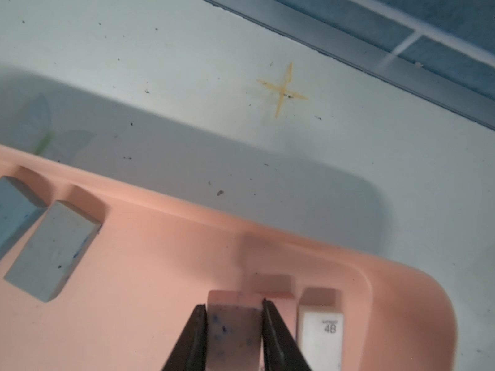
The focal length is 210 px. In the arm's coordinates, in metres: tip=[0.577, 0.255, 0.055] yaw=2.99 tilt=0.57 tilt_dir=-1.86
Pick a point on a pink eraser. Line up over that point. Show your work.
Pink eraser: pixel (235, 309)
Spot straight below the gripper: (229, 310)
Offset right in the picture ≈ 0.001 m
Offset up in the picture ≈ 0.005 m
Picture right, in the arm's axes = (cos(yaw), sin(yaw)) = (cos(2.99), sin(2.99)) = (-0.989, 0.151)
Picture up, in the arm's axes = (-sin(yaw), cos(yaw)) = (-0.151, -0.989)
Move = offset right · picture right + offset up · picture up = 0.001 · (-0.989, 0.151) + 0.005 · (-0.151, -0.989) = (-0.002, -0.005) m
Goal = tip + move = (0.577, 0.255) + (-0.002, -0.005) = (0.575, 0.250) m
Distance to move = √((-0.002)² + (-0.005)²) = 0.005 m
Lined up already (within 0.02 m)? 0.005 < 0.02, so yes
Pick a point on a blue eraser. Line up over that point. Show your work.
Blue eraser: pixel (43, 267)
Spot straight below the gripper: (229, 310)
Offset right in the picture ≈ -0.098 m
Offset up in the picture ≈ 0.013 m
Picture right, in the arm's axes = (cos(yaw), sin(yaw)) = (cos(2.99), sin(2.99)) = (-0.989, 0.151)
Picture up, in the arm's axes = (-sin(yaw), cos(yaw)) = (-0.151, -0.989)
Move = offset right · picture right + offset up · picture up = -0.098 · (-0.989, 0.151) + 0.013 · (-0.151, -0.989) = (0.095, -0.028) m
Goal = tip + move = (0.577, 0.255) + (0.095, -0.028) = (0.672, 0.227) m
Distance to move = √(0.095² + (-0.028)²) = 0.099 m
Lined up already (within 0.02 m)? 0.099 ≥ 0.02, so no
